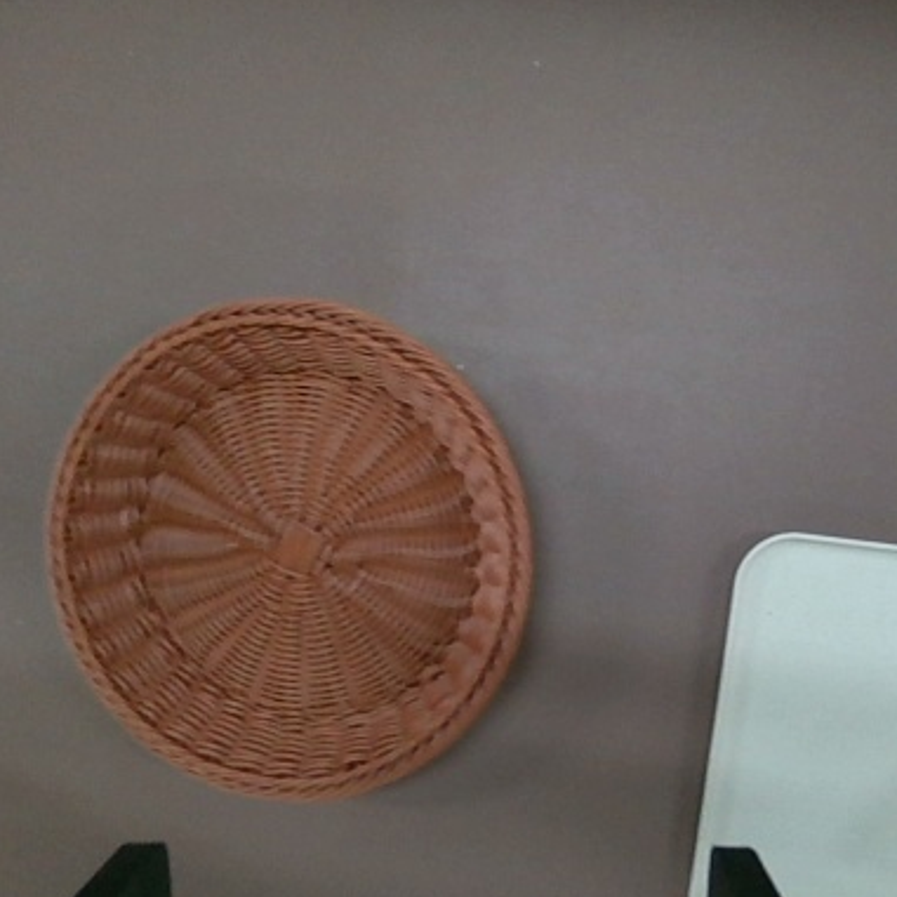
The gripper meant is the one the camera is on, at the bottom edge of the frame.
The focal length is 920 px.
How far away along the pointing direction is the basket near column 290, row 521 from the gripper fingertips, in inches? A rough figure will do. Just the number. 16
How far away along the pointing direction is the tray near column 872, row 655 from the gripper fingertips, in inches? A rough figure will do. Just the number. 15
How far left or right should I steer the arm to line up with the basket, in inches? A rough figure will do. 5 left
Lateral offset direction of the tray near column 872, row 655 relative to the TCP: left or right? right
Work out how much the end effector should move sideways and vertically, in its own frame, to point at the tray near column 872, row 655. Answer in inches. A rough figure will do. 9 right; 3 down
